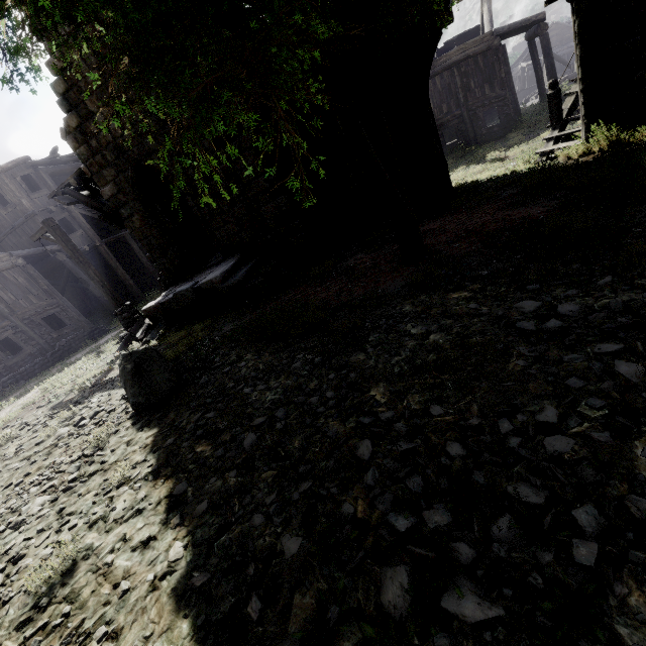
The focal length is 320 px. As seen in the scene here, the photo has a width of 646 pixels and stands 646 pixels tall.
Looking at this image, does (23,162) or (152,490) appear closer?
(152,490)

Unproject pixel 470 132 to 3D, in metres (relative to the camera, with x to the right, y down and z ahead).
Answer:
(9.37, -12.06, 20.47)

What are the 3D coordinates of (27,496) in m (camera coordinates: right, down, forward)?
(-3.93, 2.31, 4.30)

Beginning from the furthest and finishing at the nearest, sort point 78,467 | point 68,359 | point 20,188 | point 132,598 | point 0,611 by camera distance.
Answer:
point 20,188, point 68,359, point 78,467, point 0,611, point 132,598

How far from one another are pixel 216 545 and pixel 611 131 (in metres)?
12.4

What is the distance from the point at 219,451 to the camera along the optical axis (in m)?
3.53

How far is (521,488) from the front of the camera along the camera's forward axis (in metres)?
2.06

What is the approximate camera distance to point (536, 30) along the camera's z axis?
17.3 metres

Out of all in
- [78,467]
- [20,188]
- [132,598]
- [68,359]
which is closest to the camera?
[132,598]

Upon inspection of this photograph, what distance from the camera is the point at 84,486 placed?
4.03 meters

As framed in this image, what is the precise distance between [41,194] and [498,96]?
28.2m

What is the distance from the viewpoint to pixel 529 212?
21.0 feet

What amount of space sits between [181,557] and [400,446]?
1.95 metres

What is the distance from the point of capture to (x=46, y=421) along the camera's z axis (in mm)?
7070

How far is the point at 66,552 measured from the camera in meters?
2.96

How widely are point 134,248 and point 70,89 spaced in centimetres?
1590

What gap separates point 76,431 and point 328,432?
523 centimetres

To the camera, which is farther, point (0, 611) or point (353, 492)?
point (0, 611)

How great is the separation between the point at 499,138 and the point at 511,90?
2.48 metres

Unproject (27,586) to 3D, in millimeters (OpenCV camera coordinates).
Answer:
(-2430, 2172, 2658)

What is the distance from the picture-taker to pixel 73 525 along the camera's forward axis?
11.1ft

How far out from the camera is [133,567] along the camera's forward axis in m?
2.65

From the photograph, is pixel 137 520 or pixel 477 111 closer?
pixel 137 520
